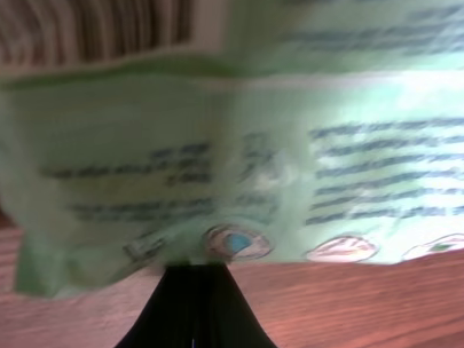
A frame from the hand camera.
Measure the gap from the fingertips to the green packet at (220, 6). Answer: 69 millimeters
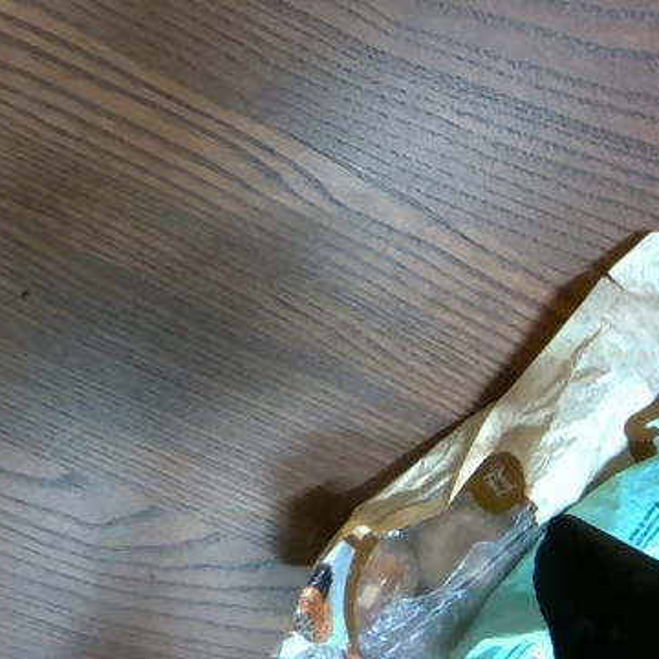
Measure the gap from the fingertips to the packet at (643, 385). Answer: 198 millimeters
